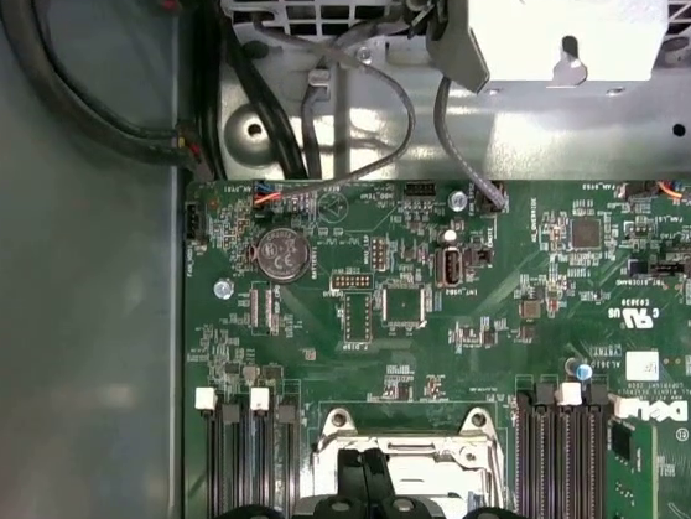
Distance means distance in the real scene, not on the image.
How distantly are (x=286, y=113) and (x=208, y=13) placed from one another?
0.170 feet

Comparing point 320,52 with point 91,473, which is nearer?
point 91,473

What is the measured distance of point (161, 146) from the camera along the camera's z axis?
0.145 metres

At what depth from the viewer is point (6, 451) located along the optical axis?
0.301 feet

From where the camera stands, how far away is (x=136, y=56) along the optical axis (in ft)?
0.508

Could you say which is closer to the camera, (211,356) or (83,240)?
(83,240)

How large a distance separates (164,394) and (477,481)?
0.408 feet

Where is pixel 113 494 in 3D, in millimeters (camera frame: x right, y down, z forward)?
(-67, 68, 138)

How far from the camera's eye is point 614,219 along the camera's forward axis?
0.201 m

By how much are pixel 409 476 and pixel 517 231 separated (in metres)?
0.105

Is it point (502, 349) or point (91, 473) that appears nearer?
point (91, 473)

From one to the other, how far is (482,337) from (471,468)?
0.051m

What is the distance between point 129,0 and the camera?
149mm

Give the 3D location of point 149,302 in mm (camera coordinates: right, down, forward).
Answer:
(-68, 15, 167)

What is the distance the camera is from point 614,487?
0.610 feet

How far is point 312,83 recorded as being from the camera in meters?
0.210

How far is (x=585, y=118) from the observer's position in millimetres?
216

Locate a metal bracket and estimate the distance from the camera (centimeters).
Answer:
(550, 25), 11.9 centimeters
